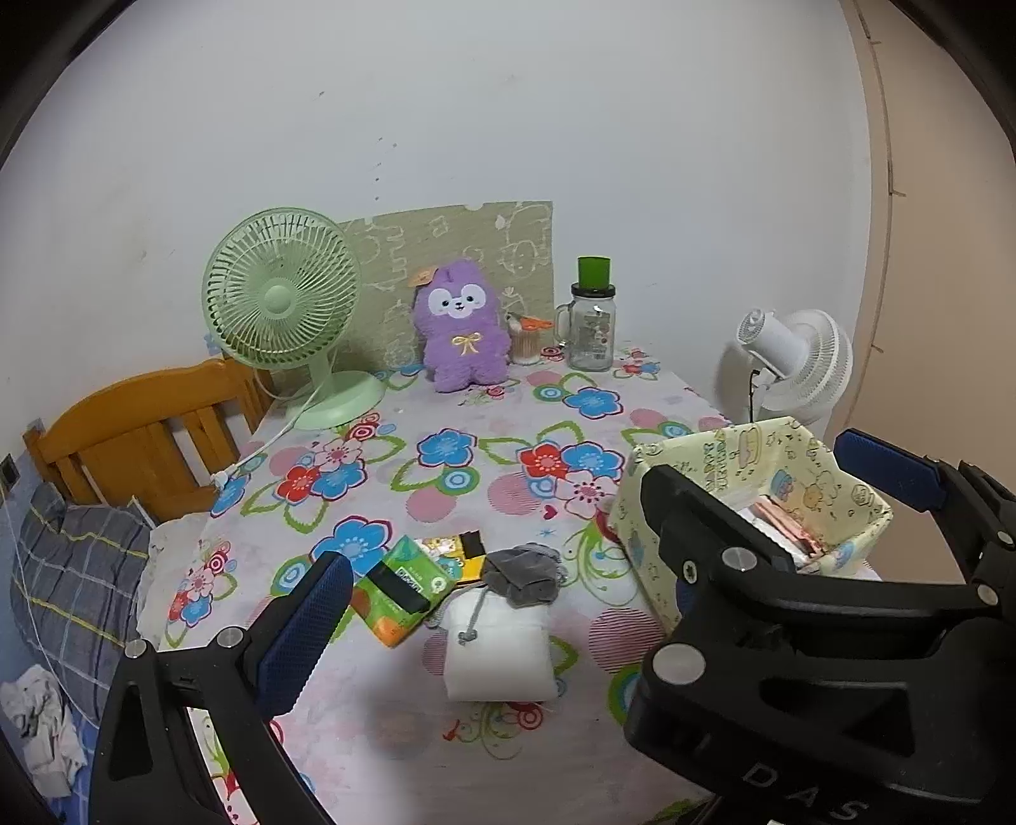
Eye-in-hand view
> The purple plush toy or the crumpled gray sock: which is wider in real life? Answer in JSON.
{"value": "purple plush toy"}
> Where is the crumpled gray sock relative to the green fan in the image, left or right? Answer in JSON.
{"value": "right"}
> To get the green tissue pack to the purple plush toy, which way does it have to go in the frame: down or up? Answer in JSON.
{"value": "up"}
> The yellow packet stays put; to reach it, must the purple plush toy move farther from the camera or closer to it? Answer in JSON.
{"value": "closer"}
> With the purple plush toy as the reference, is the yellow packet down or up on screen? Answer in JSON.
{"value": "down"}
